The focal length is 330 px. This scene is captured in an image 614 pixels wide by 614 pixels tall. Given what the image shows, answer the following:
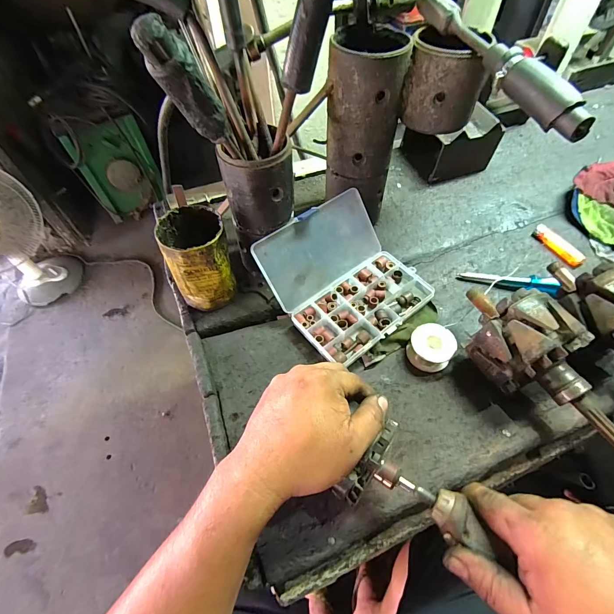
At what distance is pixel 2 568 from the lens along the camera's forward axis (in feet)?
3.119

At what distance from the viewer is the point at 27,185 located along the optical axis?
1.454m

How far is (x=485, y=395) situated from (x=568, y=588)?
0.217 meters

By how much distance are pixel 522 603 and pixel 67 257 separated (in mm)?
2093

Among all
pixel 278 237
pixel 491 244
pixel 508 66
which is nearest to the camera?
pixel 508 66

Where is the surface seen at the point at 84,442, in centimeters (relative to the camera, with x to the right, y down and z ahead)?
(-81.8, 50.1, 119.9)

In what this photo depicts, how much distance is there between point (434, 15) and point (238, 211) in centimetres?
30.0

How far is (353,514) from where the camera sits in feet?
1.032

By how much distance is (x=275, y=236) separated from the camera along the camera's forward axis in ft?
1.369

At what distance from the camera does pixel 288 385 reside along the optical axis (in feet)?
0.929

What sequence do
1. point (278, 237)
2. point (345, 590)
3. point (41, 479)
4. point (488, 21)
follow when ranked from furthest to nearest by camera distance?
point (41, 479) → point (488, 21) → point (345, 590) → point (278, 237)

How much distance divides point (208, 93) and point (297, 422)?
0.260 m

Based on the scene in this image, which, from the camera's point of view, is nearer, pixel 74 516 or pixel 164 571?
pixel 164 571

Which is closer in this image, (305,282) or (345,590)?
(305,282)

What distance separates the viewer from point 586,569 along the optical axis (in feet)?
0.605

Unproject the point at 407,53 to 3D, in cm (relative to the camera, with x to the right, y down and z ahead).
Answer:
(10.7, -26.5, 35.7)

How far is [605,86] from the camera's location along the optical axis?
0.799 m

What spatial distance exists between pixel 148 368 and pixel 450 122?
1351 millimetres

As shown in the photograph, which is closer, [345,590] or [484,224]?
[484,224]

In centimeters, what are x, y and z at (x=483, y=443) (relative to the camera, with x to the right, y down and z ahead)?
(19.5, 15.1, 35.0)

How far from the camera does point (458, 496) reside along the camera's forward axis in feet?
0.848

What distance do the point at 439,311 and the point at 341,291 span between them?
141mm

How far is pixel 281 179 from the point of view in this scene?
0.364 metres
